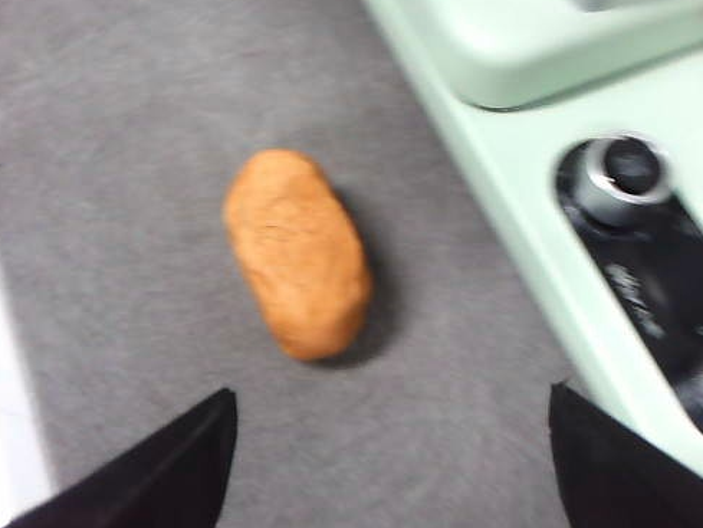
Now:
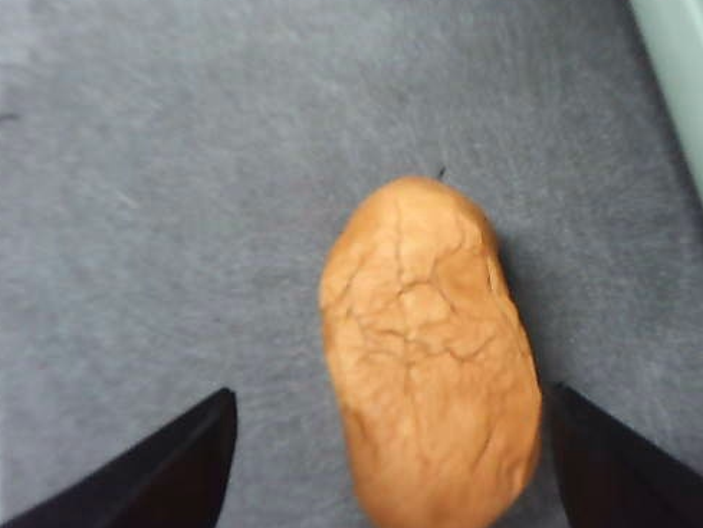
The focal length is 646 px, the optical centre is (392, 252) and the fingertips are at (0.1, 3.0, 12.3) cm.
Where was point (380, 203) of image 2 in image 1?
[253, 164]
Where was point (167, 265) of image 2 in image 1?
[122, 240]
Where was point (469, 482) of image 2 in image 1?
[327, 292]
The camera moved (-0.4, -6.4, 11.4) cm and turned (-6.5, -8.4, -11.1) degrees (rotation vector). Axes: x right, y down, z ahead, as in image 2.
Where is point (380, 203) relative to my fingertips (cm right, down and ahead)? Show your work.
In image 1: (253, 164)
Lens distortion: small
Without the rotation = (253, 164) rotated by (6.5, 8.4, 11.1) degrees = (374, 74)
Parallax in y = 74 - 203 = -129 px
Pixels from centre = 74 - 252 = -178 px
Depth = (focal length × move down - pixels from centre × move ahead) / parallax = (646 × (-6.4) - (-178) × 11.4) / (-129) = (-4134.4 - (-2029.2)) / (-129) = -2105.2 / (-129) = 16.3 cm
Right of the camera = (x - centre x) × depth / focal length = (380 - 392) × 16.3 / 646 = -0.3 cm
Down from the camera = (y - centre y) × depth / focal length = (203 - 252) × 16.3 / 646 = -1.2 cm
Offset = (right, down, depth) - fingertips = (-0.3, -1.2, 16.3) - (0.1, 3.0, 12.3) = (-0.4, -4.2, 4.0) cm
Between the fingers? no
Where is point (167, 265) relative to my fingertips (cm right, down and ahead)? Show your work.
In image 1: (122, 240)
Lens distortion: small
Without the rotation = (122, 240) rotated by (6.5, 8.4, 11.1) degrees = (238, 128)
Parallax in y = 128 - 265 = -137 px
Pixels from centre = 128 - 252 = -124 px
Depth = (focal length × move down - pixels from centre × move ahead) / parallax = (646 × (-6.4) - (-124) × 11.4) / (-137) = (-4134.4 - (-1413.6)) / (-137) = -2720.8 / (-137) = 19.9 cm
Right of the camera = (x - centre x) × depth / focal length = (167 - 392) × 19.9 / 646 = -6.9 cm
Down from the camera = (y - centre y) × depth / focal length = (265 - 252) × 19.9 / 646 = 0.4 cm
Offset = (right, down, depth) - fingertips = (-6.9, 0.4, 19.9) - (0.1, 3.0, 12.3) = (-7.0, -2.6, 7.6) cm
Between the fingers? no
